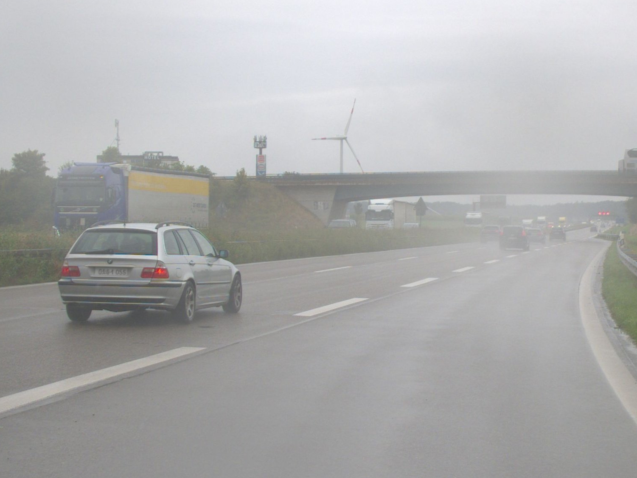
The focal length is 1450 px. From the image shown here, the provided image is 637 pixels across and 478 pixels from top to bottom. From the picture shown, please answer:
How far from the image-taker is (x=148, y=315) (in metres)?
18.4

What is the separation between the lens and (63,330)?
60.5ft

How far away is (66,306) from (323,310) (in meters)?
6.47

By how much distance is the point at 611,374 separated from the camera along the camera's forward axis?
50.7ft

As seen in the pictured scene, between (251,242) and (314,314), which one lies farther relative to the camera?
(251,242)

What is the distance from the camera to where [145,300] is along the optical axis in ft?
60.4

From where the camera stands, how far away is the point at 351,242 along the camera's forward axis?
7074 cm

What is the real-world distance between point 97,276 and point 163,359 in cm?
360

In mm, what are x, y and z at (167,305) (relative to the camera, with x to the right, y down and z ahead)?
(-1962, 863, 18991)

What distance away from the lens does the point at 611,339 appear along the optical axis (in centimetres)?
1957

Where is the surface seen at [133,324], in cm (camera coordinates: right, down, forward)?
(-234, 108, 1849)

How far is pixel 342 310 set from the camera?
79.4ft

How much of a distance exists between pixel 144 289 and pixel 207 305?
2.54 meters

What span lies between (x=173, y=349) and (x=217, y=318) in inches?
94.6

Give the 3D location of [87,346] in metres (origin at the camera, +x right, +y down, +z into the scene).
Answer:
(-2.66, 1.23, 16.79)

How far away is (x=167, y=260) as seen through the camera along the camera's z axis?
19.0m

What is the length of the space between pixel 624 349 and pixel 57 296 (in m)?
7.14

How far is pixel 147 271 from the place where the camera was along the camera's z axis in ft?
60.8

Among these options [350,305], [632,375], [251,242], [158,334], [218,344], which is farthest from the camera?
[251,242]

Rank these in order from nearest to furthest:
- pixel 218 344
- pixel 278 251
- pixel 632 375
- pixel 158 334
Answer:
pixel 632 375 → pixel 218 344 → pixel 158 334 → pixel 278 251

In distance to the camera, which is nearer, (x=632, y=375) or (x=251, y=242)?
(x=632, y=375)

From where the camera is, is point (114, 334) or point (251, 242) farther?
point (251, 242)

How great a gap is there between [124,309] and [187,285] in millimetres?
2079
